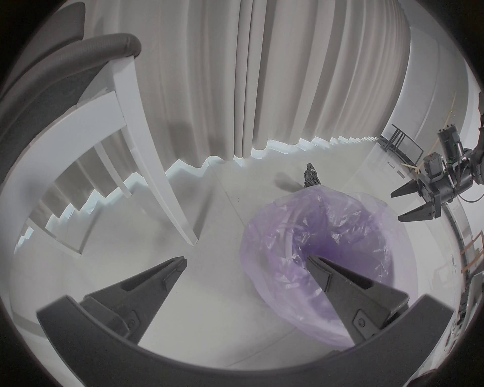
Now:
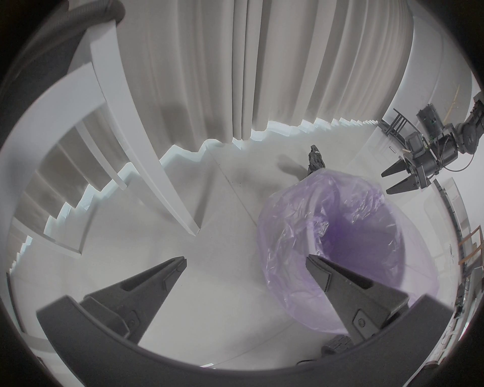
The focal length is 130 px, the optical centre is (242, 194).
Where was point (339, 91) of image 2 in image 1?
[336, 110]
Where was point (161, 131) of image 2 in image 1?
[167, 146]
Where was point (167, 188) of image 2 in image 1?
[171, 198]
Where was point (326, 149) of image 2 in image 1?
[323, 167]
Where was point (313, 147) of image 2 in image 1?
[309, 165]
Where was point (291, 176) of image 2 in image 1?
[288, 193]
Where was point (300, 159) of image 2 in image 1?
[297, 177]
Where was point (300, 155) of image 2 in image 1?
[297, 173]
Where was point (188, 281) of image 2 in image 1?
[183, 288]
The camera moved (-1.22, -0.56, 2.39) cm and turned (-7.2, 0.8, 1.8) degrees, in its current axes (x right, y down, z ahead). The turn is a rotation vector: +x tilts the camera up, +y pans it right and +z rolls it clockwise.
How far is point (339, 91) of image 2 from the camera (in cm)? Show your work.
Match in image 1: (336, 110)
Lens distortion: too large to triangulate
Estimated depth ≈ 60.7 cm
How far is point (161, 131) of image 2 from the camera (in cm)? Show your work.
Match in image 1: (167, 146)
Lens distortion: too large to triangulate
Estimated depth ≈ 43.4 cm
